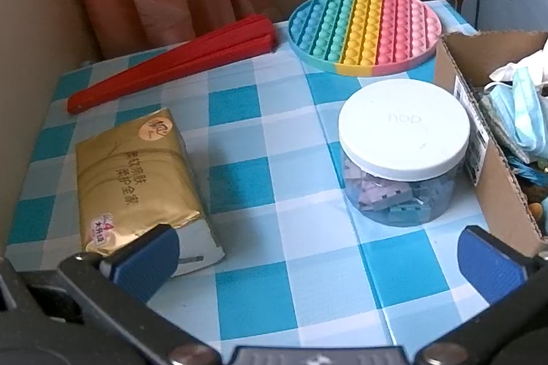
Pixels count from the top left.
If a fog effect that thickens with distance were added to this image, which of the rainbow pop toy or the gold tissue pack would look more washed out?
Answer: the rainbow pop toy
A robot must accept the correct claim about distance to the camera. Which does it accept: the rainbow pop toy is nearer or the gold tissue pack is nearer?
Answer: the gold tissue pack is nearer
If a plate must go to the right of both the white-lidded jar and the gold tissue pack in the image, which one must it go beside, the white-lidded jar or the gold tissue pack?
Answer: the white-lidded jar
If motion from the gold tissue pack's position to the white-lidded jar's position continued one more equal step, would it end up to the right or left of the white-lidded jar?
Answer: right
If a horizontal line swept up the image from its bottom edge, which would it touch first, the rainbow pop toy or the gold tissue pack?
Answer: the gold tissue pack
